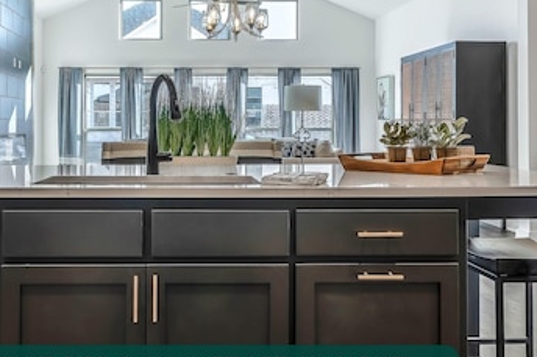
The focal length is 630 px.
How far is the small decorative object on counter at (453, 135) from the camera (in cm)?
240.6
